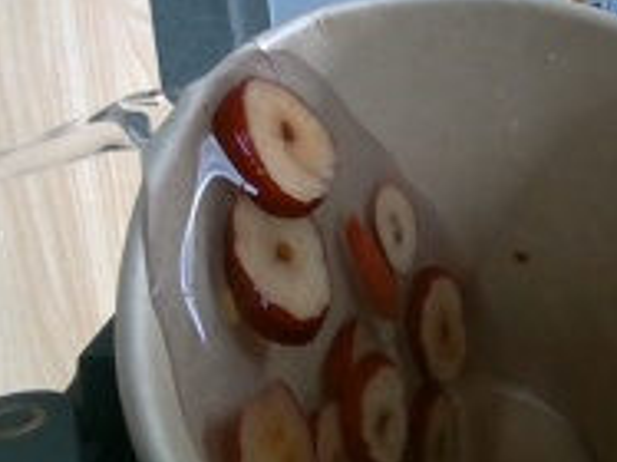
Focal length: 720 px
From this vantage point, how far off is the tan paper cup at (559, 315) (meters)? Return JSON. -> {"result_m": 0.123}
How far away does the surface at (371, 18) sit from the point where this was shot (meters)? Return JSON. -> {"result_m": 0.091}
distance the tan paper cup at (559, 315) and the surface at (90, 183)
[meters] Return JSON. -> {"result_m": 0.366}
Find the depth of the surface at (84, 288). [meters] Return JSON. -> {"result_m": 0.428}
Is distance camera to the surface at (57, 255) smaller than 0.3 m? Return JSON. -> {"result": false}
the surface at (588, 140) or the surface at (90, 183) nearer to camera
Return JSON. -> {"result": "surface at (588, 140)"}
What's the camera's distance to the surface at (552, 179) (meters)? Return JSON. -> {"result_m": 0.108}
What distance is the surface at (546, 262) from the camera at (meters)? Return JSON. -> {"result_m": 0.119}
